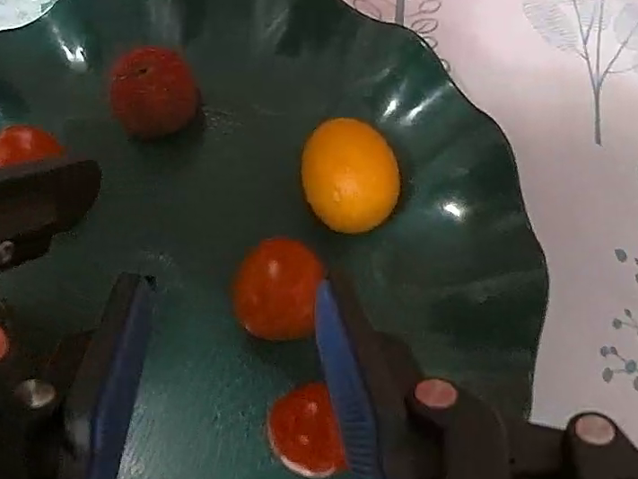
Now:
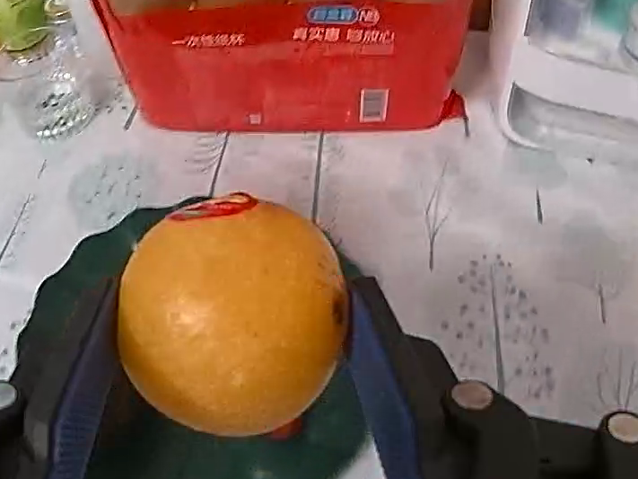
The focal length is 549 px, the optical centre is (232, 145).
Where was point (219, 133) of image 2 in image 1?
out of view
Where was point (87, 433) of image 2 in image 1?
on the gripper
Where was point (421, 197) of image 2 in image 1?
[575, 20]
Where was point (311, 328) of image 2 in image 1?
moved
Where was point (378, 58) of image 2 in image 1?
out of view
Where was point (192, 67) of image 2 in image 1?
out of view
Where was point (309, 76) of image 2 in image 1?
out of view
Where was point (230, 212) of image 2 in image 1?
moved
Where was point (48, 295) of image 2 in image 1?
out of view
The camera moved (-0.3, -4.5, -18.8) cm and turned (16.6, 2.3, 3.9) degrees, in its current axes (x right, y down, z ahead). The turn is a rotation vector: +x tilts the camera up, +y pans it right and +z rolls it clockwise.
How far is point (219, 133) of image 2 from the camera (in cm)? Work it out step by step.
Same point in image 1: out of view, so can't triangulate
Estimated depth ≈ 49.6 cm
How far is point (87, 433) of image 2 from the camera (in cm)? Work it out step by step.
Same point in image 1: it moves with the camera, so can't triangulate
Estimated depth ≈ 8.4 cm
